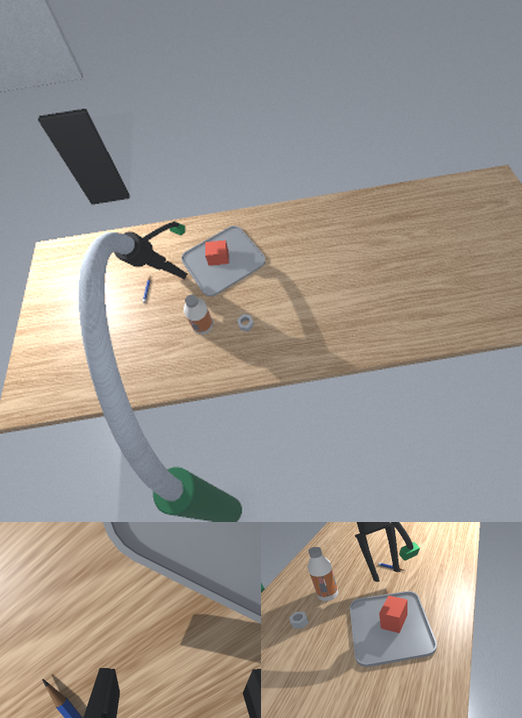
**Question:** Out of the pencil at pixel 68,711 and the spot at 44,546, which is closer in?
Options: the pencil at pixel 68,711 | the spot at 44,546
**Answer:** the spot at 44,546

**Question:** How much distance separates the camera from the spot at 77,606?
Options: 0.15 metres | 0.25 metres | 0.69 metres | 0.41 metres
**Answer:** 0.15 metres

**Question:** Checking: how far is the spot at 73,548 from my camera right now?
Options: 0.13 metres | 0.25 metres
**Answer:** 0.13 metres

